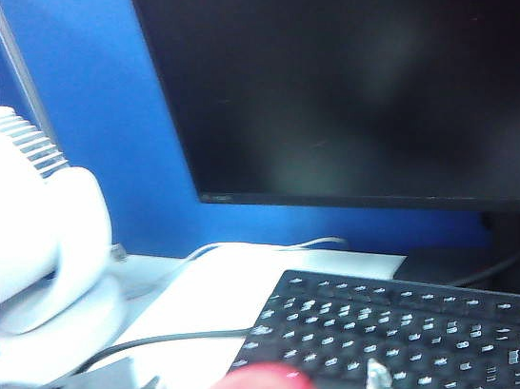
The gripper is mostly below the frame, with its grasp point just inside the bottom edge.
* **the keyboard seen at 426,344 from gripper fingertips:** 11.7 inches
* **measured depth of the white rounded appliance seen at 45,241:** 17.9 inches
* **left/right shift for the white rounded appliance seen at 45,241:** 10.7 inches to the left
